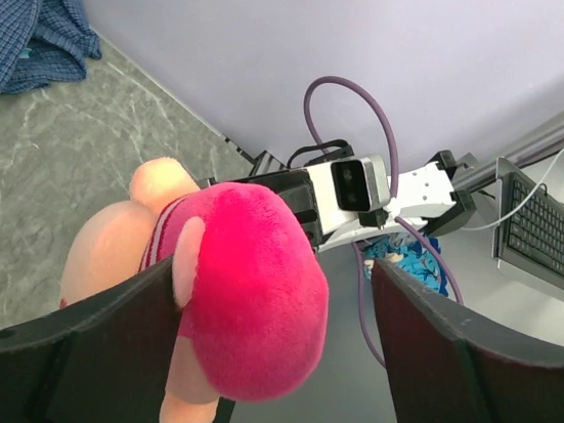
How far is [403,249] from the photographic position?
863 millimetres

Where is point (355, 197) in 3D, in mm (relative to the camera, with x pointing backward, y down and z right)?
(-316, -11, 58)

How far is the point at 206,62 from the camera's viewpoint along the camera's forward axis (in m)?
0.75

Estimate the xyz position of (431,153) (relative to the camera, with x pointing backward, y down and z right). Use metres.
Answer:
(-0.767, -0.113, 0.290)

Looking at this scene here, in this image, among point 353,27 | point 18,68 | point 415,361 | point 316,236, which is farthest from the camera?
point 353,27

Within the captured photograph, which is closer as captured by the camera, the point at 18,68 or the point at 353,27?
the point at 18,68

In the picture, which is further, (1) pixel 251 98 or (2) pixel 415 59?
(1) pixel 251 98

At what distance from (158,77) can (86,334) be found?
0.79 metres

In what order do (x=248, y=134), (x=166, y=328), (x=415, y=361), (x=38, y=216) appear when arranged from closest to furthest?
1. (x=415, y=361)
2. (x=166, y=328)
3. (x=38, y=216)
4. (x=248, y=134)

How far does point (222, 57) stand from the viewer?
2.405 ft

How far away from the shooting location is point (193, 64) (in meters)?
0.76

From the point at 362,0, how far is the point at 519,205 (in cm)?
42.5

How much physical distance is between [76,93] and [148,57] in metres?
0.19

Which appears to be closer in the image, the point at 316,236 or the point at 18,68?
the point at 316,236

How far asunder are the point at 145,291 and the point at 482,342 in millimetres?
84

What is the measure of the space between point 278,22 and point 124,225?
584 mm

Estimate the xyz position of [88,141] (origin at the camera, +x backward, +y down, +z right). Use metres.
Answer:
(-0.597, -0.102, -0.284)

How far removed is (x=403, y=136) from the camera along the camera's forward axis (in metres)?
0.75

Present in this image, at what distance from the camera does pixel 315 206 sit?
31.9 centimetres

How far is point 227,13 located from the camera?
2.219 ft

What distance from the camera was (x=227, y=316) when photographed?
138 millimetres

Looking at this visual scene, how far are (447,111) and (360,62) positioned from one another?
17.7 cm

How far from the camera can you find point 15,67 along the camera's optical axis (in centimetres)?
55.6
